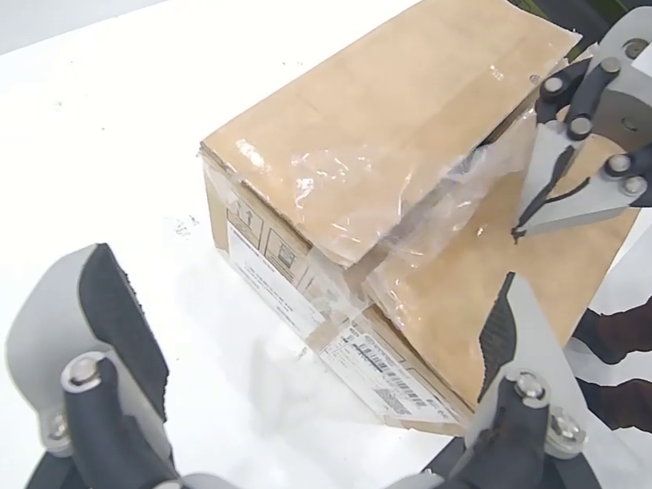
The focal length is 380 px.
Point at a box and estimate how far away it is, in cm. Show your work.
Position in the image: (362, 196)
Endpoints: (325, 61), (568, 335)
Size in the image = √((568 − 325)² + (335 − 61)²) = 366 px
Actual size ≈ 24.0 cm
Depth = focal length × actual size ÷ size in the image = 380 × 24.0 ÷ 366 = 24.9 cm
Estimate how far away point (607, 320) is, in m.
1.029
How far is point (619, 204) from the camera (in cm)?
16.3
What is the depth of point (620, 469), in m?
0.648
